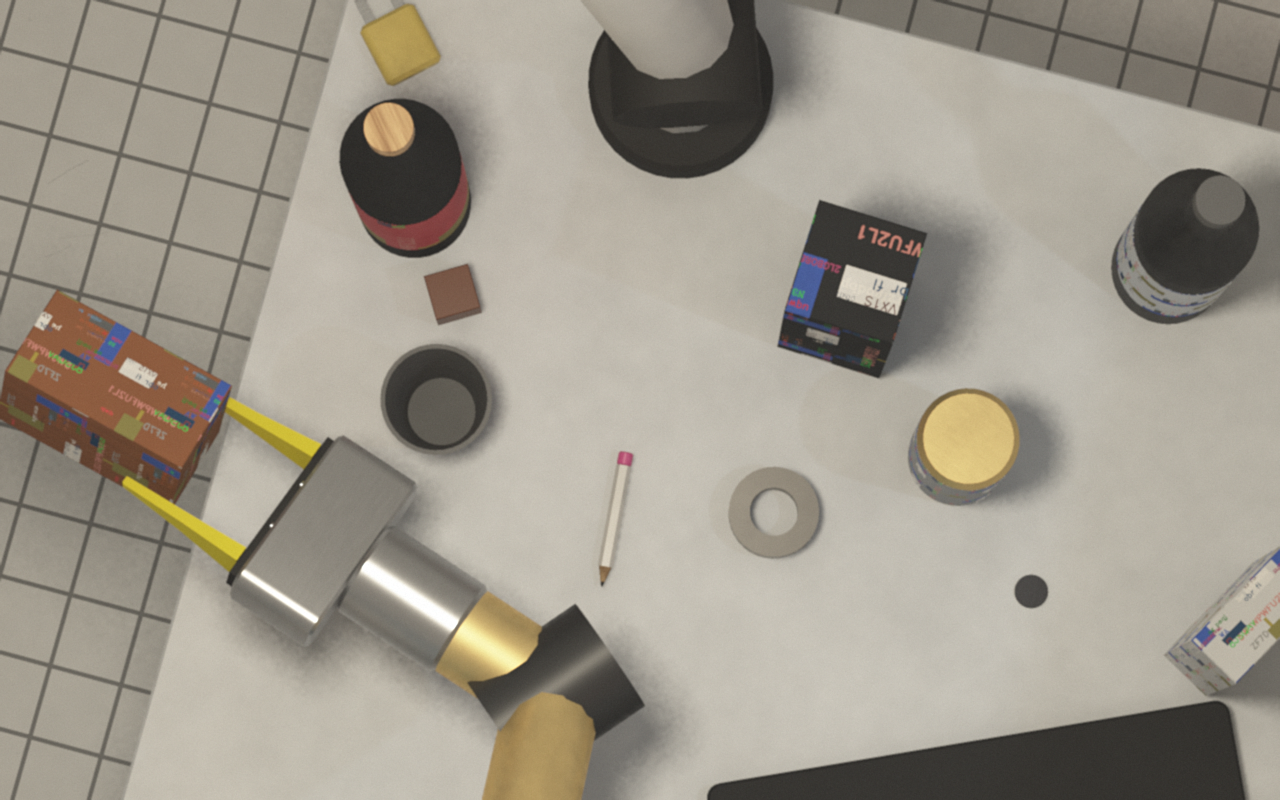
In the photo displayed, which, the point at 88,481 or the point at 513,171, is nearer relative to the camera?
the point at 513,171

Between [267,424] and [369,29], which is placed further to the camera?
[369,29]

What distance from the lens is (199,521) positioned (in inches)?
115.28

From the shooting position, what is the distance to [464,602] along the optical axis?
2.915 meters

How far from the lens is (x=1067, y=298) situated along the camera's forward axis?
3148 millimetres

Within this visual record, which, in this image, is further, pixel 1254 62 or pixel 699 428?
pixel 1254 62

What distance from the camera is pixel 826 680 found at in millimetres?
3121

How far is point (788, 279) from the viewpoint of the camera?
315.0 cm

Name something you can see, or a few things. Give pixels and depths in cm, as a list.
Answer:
- coin [1031, 591]: 312.4 cm

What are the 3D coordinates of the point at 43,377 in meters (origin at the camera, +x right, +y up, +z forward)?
(-0.369, 0.014, 2.913)

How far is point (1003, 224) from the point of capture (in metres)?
3.153

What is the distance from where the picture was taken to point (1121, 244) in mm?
3082

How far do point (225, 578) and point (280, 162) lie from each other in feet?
2.603

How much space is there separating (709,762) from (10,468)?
928mm

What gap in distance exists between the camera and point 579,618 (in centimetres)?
291.7

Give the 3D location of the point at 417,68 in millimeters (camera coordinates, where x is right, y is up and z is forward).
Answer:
(-149, 222, 3155)

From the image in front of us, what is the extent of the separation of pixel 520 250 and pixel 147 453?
355 mm

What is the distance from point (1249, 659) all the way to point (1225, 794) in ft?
0.575
